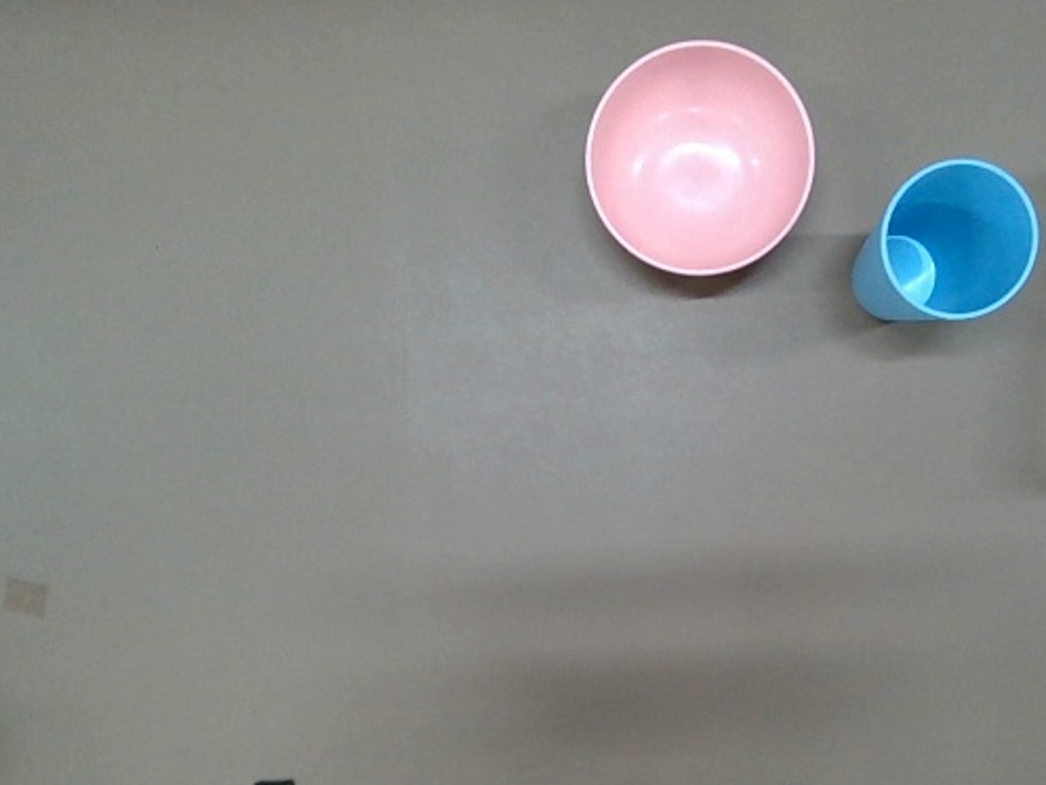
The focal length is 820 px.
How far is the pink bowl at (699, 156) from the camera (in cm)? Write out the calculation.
Actual span: about 13.4 cm
Edges: (618, 239), (782, 76)
Apparent span = sqrt((782 - 618)^2 + (239 - 76)^2) = 231 px
Distance = focal length * actual span / apparent span = 820 * 13.4 / 231 = 47.6 cm
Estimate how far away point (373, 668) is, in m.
0.568
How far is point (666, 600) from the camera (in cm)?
55.8
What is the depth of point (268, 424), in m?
0.554
